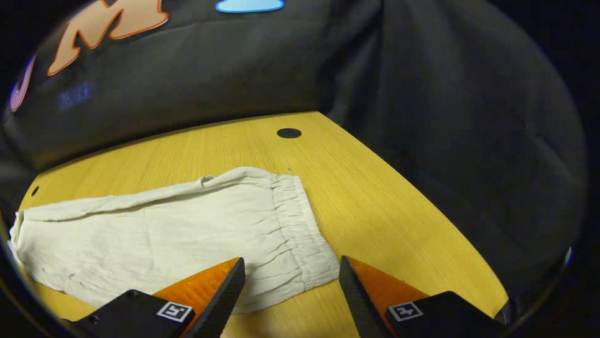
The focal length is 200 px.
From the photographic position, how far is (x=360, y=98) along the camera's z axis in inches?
24.78

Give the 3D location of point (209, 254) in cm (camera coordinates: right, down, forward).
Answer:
(-8.8, 9.4, 16.4)

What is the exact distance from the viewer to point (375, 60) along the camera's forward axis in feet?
1.861

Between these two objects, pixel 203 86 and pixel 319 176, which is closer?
pixel 319 176

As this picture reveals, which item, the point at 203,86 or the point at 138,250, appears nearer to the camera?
the point at 138,250

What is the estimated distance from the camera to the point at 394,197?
0.860 ft

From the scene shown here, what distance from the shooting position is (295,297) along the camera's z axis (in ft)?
0.455

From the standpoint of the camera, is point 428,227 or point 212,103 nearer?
point 428,227

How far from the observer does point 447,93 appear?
0.449 meters

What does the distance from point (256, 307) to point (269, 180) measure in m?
0.167

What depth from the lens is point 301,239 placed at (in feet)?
0.610

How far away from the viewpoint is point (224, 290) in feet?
0.287

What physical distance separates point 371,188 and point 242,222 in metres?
0.189

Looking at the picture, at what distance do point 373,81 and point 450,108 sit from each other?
0.922ft

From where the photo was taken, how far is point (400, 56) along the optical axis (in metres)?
0.531

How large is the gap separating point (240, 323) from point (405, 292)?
131mm

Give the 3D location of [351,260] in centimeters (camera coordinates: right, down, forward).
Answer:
(3.8, 7.4, 12.6)

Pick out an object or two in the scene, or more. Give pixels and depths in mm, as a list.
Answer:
- elastic waistband (298,225): 201 mm
- wooden table (391,212): 237 mm
